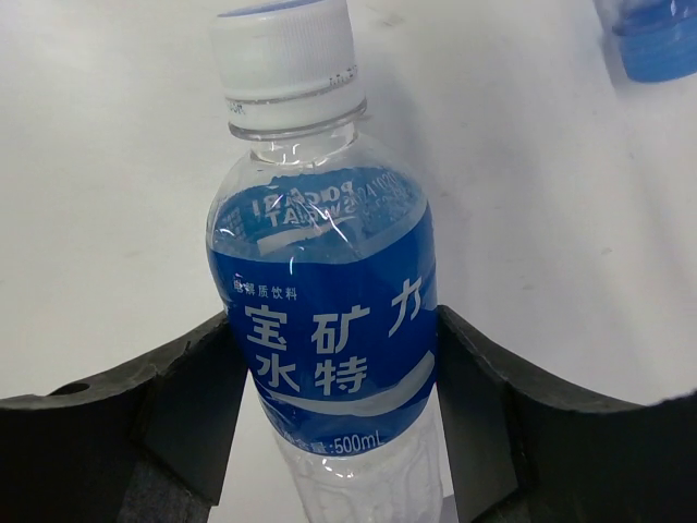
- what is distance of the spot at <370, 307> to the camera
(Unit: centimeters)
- 10.2 cm.
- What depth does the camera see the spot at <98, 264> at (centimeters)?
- 21.4 cm.
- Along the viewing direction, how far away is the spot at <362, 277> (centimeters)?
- 9.8 cm.
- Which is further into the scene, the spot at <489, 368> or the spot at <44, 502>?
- The spot at <489, 368>.
